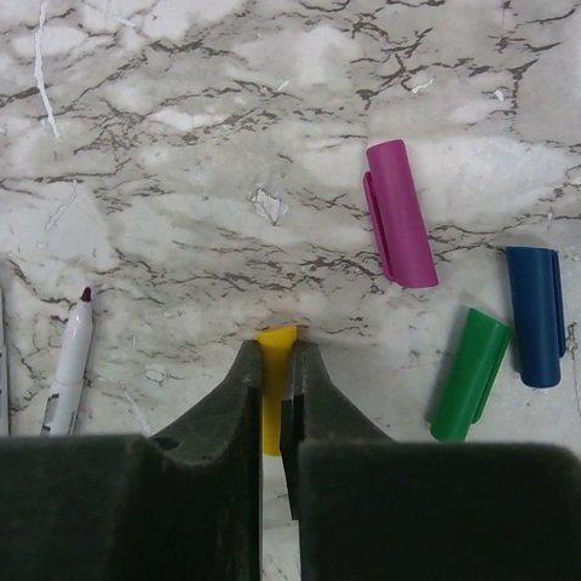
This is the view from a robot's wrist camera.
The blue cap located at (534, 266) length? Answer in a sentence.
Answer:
My estimate is 1.6in.
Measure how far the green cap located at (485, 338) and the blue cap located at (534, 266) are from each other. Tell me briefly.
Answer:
Just about 0.9in.
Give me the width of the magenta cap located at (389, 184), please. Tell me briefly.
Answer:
roughly 0.5in
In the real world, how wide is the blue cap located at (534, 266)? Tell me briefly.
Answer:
Probably around 0.5in.
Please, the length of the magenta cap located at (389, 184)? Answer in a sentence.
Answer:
I make the magenta cap located at (389, 184) about 1.6in.
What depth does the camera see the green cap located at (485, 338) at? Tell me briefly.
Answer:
Close to 5.3in.
